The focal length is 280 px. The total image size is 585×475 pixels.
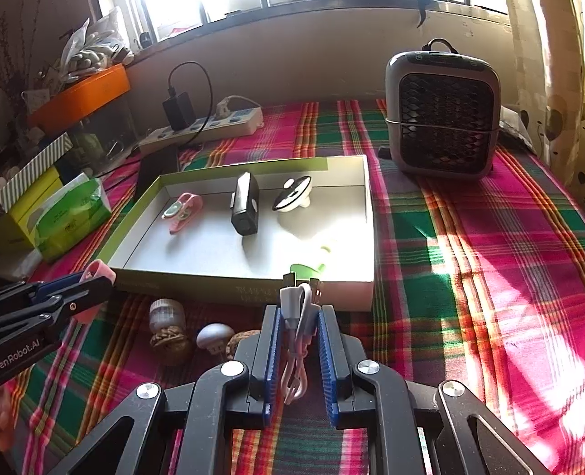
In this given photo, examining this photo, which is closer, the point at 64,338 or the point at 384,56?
the point at 64,338

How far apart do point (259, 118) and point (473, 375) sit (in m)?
0.480

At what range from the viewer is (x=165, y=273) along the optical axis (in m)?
0.187

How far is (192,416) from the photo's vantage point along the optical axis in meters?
0.055

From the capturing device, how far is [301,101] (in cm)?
54.5

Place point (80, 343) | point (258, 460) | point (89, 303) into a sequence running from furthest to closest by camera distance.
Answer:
point (80, 343)
point (89, 303)
point (258, 460)

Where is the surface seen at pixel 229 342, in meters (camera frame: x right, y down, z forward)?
(-0.038, 0.062, 0.155)

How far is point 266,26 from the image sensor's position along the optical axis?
444 mm

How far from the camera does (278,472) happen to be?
0.368 ft

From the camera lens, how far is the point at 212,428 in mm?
52

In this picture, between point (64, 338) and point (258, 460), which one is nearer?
point (258, 460)

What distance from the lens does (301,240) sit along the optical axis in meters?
0.237

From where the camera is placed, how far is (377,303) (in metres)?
0.181

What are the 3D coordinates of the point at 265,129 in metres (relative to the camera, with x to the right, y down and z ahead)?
(-0.047, -0.185, 0.451)

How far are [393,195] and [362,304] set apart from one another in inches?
5.31

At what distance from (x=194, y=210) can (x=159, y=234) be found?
0.048 m

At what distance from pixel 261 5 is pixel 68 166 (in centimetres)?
57.4

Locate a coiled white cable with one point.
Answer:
[296, 303]

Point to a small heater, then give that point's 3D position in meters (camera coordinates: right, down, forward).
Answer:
[443,117], at (0.142, -0.114, 0.218)
